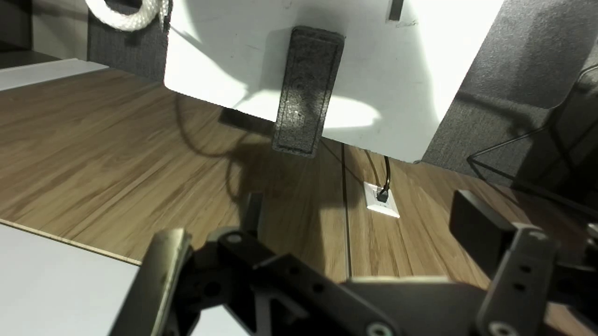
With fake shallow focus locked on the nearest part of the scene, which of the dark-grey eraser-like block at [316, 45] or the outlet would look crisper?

The dark-grey eraser-like block.

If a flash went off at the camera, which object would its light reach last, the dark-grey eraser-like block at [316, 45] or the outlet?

The outlet.

